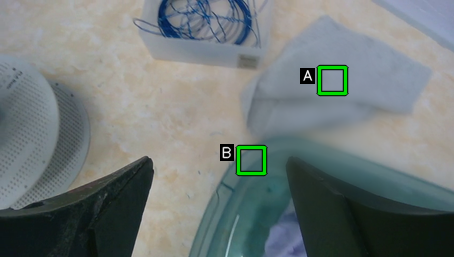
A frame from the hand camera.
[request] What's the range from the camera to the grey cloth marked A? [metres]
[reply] ~0.30 m
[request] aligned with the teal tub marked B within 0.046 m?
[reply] No
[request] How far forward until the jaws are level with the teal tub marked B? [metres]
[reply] ~0.05 m
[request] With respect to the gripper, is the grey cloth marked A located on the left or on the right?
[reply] Right
